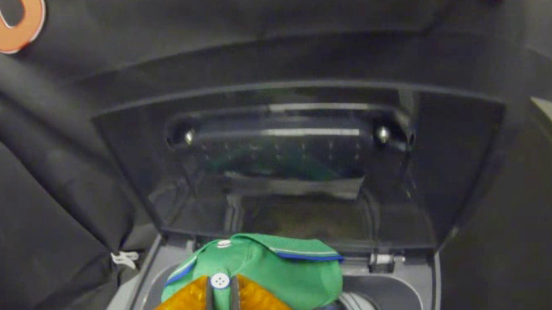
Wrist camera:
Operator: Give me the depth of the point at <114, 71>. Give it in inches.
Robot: Approximately 18.1 inches.
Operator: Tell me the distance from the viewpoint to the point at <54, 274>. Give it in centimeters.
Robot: 64.5 centimeters or so.
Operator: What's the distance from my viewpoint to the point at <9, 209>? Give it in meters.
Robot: Approximately 0.496 meters.
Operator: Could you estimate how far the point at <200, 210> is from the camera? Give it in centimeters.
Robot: Looks like 27.5 centimeters.
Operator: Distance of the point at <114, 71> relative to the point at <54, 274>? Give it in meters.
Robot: That's roughly 0.896 meters.
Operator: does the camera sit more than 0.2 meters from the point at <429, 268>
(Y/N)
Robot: Y
